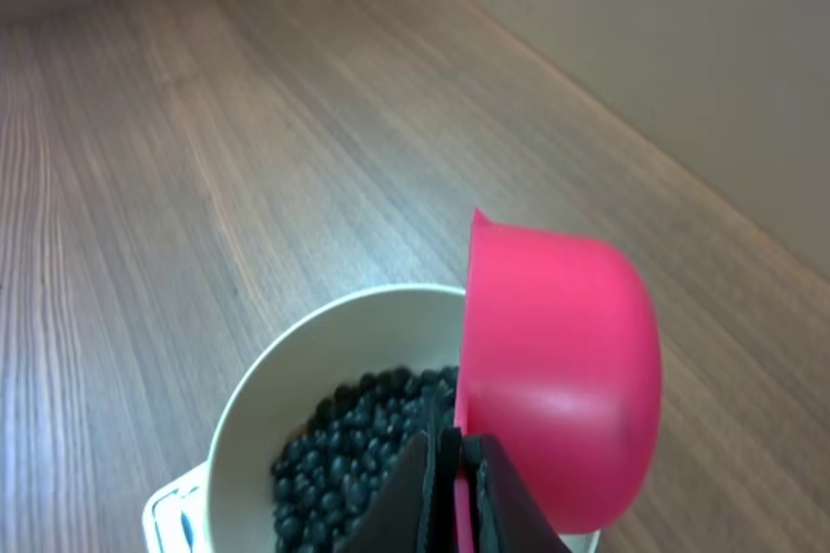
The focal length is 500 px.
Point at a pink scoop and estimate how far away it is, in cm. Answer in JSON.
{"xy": [561, 374], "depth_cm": 11.4}
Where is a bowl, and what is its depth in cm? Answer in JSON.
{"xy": [388, 327], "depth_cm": 27.1}
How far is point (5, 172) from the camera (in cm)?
47.7
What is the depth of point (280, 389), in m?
0.248
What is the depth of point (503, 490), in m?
0.069
